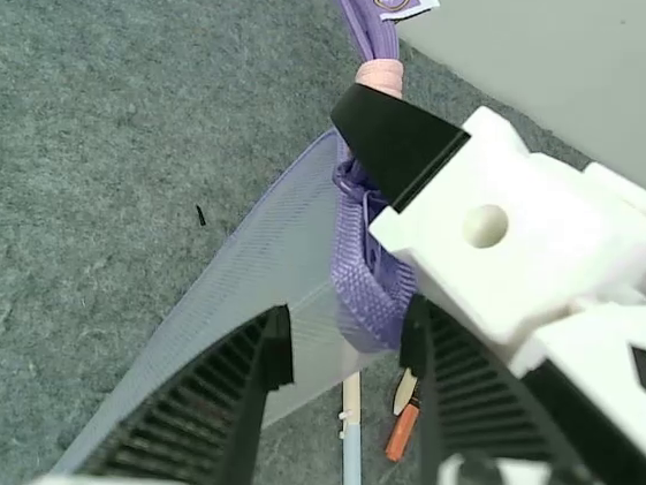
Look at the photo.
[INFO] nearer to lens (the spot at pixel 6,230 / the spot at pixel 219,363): the spot at pixel 219,363
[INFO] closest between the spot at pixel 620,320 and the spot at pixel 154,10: the spot at pixel 620,320
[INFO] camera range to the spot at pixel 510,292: 112 millimeters
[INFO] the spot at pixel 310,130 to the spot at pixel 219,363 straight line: 246 millimeters
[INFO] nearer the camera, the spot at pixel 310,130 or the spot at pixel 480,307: the spot at pixel 480,307
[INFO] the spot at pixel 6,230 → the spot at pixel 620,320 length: 269 millimeters
